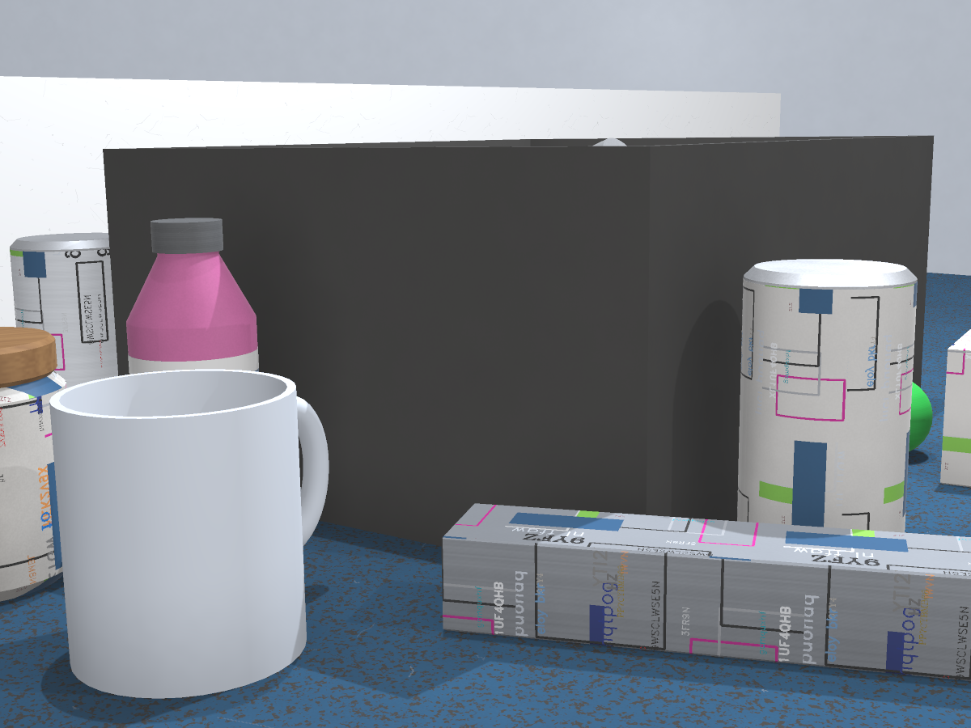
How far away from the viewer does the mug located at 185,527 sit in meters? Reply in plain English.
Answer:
The range from the camera to the mug located at 185,527 is 0.386 meters.
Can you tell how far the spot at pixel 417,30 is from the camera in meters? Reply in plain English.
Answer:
From where the picture was taken, the spot at pixel 417,30 is about 3.556 meters away.
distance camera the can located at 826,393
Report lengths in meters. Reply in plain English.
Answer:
The scene depth at the can located at 826,393 is 0.465 meters.
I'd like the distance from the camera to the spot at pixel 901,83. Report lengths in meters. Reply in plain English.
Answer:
Relative to the camera, the spot at pixel 901,83 sits at a depth of 3.448 meters.
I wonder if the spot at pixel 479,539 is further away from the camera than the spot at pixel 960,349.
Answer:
nope
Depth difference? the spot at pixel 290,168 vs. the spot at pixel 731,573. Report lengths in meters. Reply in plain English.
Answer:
Subtracting the depth of the spot at pixel 731,573 from that of the spot at pixel 290,168 gives 0.136 meters.
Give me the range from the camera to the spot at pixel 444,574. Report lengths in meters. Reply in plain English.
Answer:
Looking through the camera, the spot at pixel 444,574 is about 0.441 meters away.
